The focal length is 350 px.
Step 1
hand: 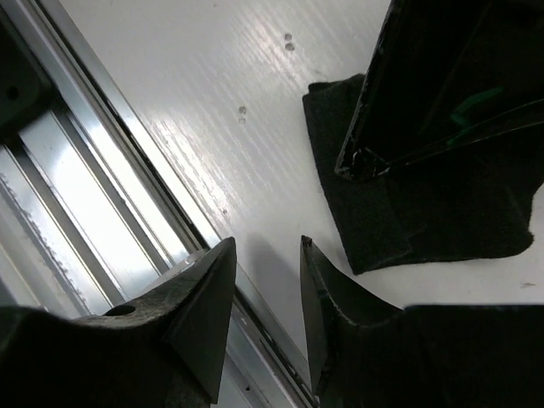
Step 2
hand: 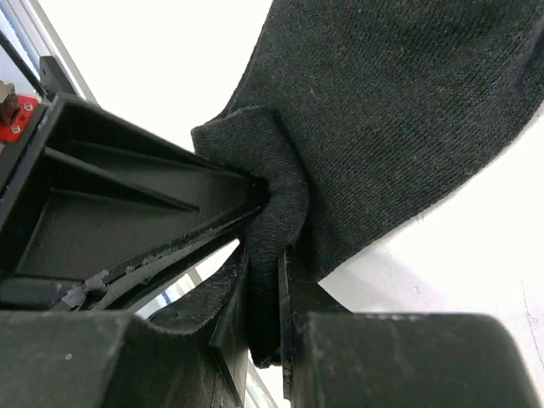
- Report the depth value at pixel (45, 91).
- It's 0.331 m away.
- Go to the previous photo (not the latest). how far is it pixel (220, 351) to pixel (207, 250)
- Roughly 0.064 m in a straight line.
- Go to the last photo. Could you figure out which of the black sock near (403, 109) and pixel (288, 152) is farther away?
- Pixel (288, 152) is the farther one.
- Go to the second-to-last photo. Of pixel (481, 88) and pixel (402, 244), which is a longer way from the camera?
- Looks like pixel (402, 244).
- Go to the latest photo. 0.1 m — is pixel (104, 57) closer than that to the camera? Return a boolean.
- False
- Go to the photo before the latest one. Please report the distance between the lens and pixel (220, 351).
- Close to 0.118 m.
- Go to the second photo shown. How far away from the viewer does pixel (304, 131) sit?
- Roughly 0.125 m from the viewpoint.
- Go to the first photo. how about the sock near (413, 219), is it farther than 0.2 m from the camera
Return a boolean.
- False
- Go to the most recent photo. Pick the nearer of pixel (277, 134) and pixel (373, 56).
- Pixel (373, 56) is closer.
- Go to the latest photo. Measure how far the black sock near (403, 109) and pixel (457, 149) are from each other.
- The distance is about 0.019 m.
